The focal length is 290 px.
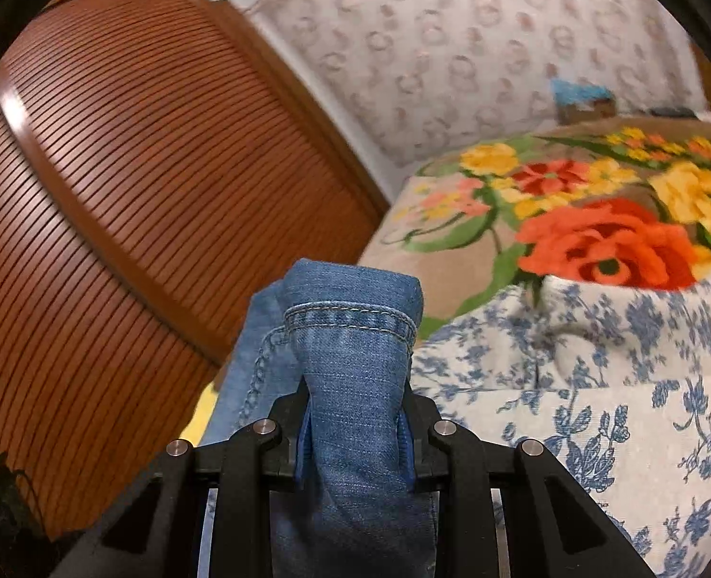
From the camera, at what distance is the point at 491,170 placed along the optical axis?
2.609ft

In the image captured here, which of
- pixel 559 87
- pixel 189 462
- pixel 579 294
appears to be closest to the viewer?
pixel 189 462

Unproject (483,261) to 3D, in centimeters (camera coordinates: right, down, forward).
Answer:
(26.5, -5.7, 56.5)

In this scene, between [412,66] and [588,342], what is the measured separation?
163.8 centimetres

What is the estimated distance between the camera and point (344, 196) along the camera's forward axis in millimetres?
926

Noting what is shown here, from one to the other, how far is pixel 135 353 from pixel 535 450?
25.13 inches

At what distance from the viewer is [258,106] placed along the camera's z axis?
694 mm

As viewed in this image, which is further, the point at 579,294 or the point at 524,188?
the point at 524,188

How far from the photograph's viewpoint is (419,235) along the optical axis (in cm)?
70.9

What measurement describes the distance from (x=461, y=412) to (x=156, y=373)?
0.591m

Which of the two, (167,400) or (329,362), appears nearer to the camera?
(329,362)

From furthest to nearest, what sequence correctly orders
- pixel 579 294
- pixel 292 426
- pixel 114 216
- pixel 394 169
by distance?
pixel 394 169
pixel 114 216
pixel 579 294
pixel 292 426

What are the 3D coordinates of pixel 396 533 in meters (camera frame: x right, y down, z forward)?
(0.013, 0.076, 0.068)

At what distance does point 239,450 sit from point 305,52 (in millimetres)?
2013

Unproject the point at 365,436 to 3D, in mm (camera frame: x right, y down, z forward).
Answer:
(3, 47, 86)

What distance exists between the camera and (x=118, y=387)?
0.418 meters

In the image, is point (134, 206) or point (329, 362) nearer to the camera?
point (329, 362)

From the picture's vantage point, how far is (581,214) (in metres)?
0.495

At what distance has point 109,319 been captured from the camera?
42.7 cm

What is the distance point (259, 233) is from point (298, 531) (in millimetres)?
669

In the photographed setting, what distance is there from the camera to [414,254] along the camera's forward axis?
659 mm

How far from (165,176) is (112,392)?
46.2cm

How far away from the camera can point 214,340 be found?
0.562 metres
